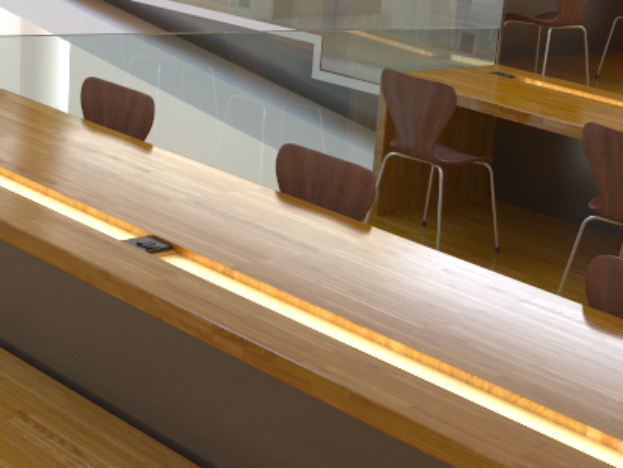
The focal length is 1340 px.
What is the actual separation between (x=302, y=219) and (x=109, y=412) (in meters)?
0.72

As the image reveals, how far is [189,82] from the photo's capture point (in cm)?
507

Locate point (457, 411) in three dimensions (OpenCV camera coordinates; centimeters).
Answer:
(25, 31, 231)

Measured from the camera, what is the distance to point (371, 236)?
3.28 meters

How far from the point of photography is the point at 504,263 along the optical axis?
17.0ft

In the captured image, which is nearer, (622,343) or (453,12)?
(622,343)

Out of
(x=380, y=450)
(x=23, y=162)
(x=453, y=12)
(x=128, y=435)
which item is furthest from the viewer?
(x=453, y=12)

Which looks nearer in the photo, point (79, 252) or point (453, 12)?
point (79, 252)

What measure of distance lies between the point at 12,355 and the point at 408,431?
1.27 metres

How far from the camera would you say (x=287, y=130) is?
5417 millimetres

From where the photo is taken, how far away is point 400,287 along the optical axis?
2.92m

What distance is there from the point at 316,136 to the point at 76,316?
2617mm

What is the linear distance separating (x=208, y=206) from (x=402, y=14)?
320cm

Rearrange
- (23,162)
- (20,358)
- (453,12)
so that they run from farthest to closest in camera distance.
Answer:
(453,12), (23,162), (20,358)

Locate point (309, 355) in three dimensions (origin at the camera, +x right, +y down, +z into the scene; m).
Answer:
(0.00, 0.23, 2.51)

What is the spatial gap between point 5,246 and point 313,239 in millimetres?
713

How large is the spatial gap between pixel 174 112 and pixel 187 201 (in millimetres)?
1673

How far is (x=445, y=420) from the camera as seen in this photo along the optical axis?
2.27 m

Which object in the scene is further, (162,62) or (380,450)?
(162,62)

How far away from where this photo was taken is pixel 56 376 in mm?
3119

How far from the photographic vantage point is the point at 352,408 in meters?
2.37

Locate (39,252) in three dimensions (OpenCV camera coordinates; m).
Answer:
(-0.60, 0.04, 3.07)

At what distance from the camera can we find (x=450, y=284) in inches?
117
